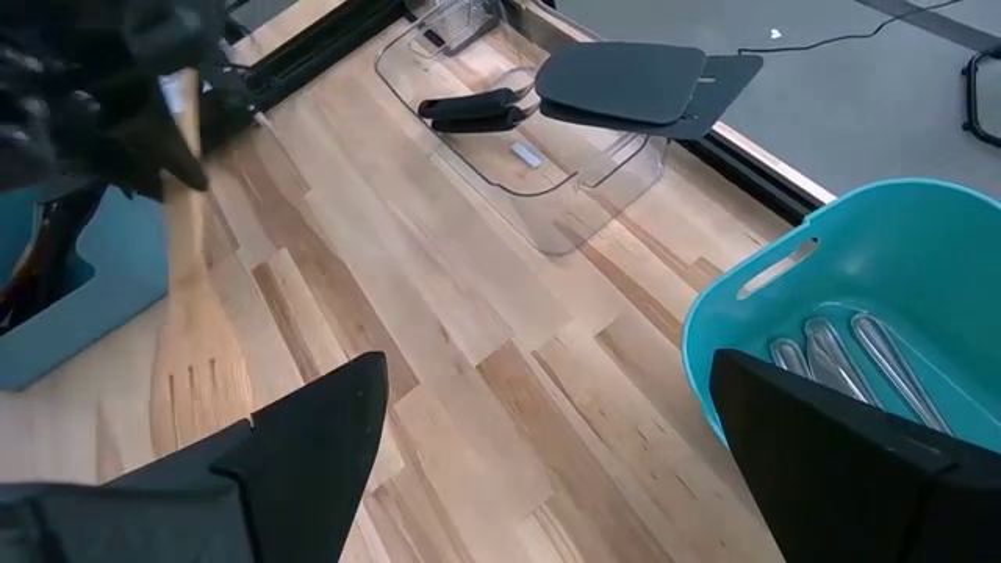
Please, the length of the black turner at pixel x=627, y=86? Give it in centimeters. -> Around 15.0 cm
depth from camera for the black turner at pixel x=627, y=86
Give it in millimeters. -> Around 373 mm
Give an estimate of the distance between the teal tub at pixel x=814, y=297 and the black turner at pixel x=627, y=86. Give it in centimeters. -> Around 20.4 cm
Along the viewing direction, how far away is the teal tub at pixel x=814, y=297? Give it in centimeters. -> Around 36.3 cm
